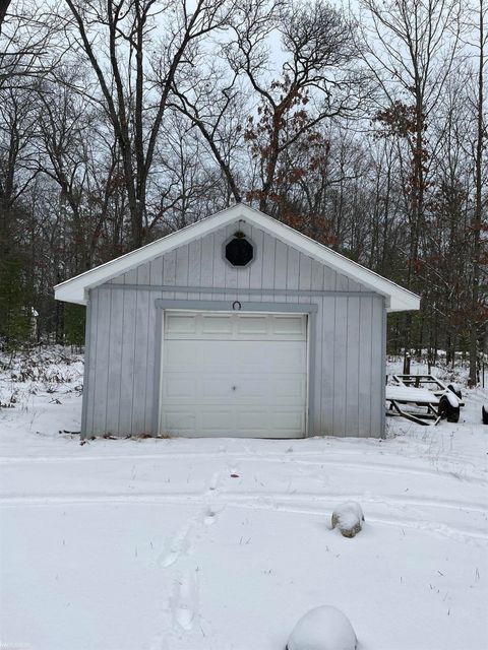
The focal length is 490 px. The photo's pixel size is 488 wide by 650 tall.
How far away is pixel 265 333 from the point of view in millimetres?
8484

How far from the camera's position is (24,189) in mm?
25984

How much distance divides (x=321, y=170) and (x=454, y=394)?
11.8 metres

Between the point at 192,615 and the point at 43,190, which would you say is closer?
the point at 192,615

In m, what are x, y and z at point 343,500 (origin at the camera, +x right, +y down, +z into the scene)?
(1.03, 1.83, 5.15)

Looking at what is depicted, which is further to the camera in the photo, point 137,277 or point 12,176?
point 12,176

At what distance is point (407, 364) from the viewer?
1697cm

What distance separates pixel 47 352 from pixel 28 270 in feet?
14.3

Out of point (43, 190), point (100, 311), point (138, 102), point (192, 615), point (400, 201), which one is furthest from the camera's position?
point (43, 190)

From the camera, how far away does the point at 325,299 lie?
27.3ft

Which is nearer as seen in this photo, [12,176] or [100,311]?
[100,311]

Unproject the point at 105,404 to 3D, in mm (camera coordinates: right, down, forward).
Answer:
(-2226, 1280, 7930)

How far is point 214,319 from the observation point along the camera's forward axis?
8461 millimetres

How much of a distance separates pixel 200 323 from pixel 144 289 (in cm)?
110

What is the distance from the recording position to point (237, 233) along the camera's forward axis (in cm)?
812

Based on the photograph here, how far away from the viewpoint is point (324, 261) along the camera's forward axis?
8156 mm

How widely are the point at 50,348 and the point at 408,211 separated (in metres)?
17.1

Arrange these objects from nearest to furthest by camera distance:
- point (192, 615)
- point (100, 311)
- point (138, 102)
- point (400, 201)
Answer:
point (192, 615) < point (100, 311) < point (138, 102) < point (400, 201)

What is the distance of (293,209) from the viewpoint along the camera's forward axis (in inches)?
765

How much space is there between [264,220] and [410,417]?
17.6 feet

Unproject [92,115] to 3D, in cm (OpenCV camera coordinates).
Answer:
(-628, -868, 2044)

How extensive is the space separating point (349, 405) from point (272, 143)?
1319cm

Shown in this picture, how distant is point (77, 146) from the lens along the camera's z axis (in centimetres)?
2366
